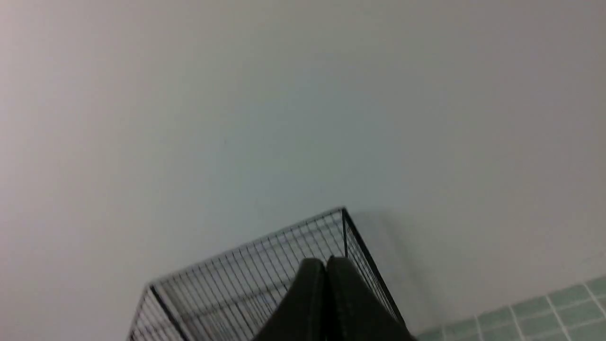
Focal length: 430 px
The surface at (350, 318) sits 8.3 cm from the camera.
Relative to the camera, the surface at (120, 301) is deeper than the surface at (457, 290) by 11.3 cm.
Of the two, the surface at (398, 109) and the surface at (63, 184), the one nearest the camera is the surface at (398, 109).
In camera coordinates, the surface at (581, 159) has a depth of 52.7 cm.
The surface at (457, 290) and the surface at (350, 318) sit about 58.2 cm from each other.
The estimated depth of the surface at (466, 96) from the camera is 52.6 cm.
